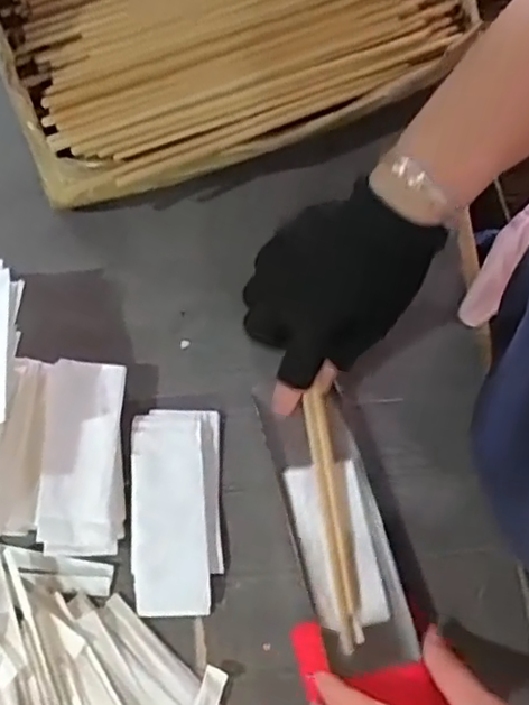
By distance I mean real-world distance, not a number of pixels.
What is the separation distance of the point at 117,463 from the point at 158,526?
1.84 inches

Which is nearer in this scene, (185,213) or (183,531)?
(183,531)

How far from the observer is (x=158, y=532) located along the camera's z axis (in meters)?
0.43

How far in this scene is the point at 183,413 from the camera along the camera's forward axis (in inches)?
17.69

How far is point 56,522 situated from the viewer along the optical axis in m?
0.41

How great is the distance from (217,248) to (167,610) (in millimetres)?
236

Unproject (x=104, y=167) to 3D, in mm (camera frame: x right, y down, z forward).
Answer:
(-102, -118, 442)

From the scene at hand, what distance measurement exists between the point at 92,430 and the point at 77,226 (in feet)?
0.48

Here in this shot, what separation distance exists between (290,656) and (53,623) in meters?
0.14

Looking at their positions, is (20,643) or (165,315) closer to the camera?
(20,643)

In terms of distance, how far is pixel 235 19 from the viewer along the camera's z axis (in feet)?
1.50

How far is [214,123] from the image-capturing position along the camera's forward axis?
0.45 m

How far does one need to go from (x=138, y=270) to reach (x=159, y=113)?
0.10m

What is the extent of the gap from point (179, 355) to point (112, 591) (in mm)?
155

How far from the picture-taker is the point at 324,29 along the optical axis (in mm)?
455

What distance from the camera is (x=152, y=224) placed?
0.48m

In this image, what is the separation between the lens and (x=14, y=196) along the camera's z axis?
477 mm

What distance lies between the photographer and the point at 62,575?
424 mm

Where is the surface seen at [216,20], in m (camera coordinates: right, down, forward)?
(-0.032, -0.215, 0.459)

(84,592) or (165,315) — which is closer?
(84,592)

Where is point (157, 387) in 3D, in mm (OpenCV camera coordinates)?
(-72, 23, 461)
